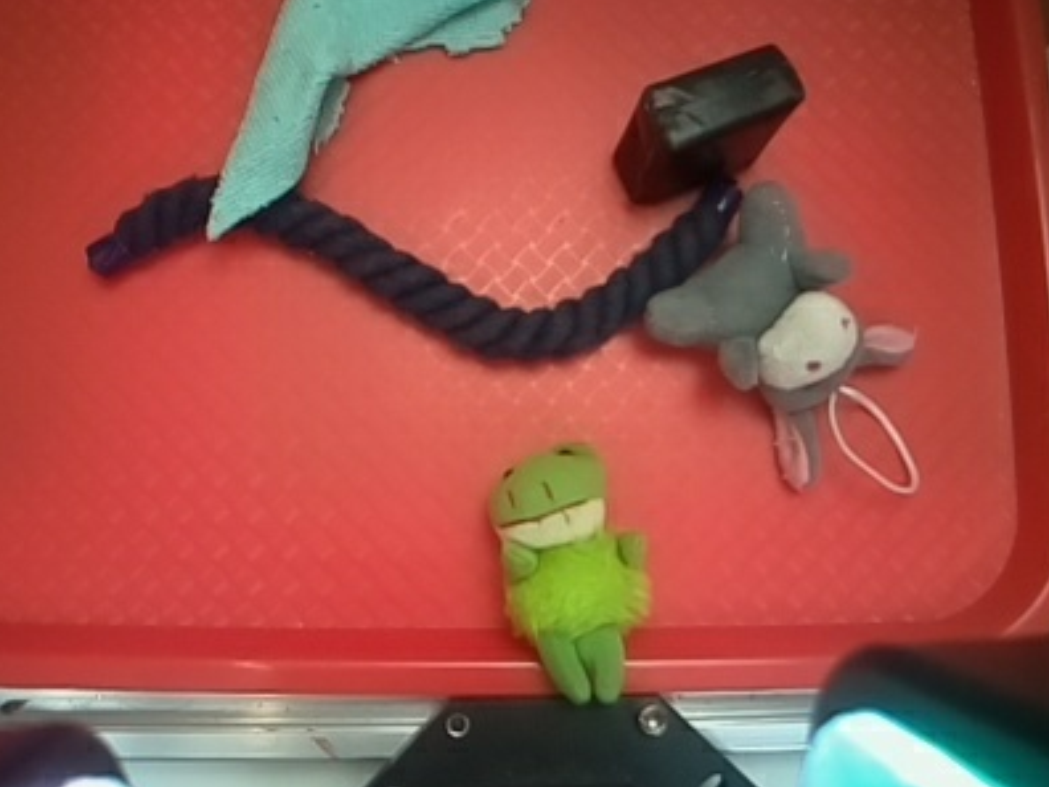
real distance the green frog toy @ (565, 563) to the black block @ (705, 125) (inches): 5.3
the teal cloth @ (350, 43) / the gray mouse toy @ (777, 316) distance (inches): 6.5
approx. length of the black block (inches): 2.4
the gray mouse toy @ (777, 316) z-depth (inches): 10.4
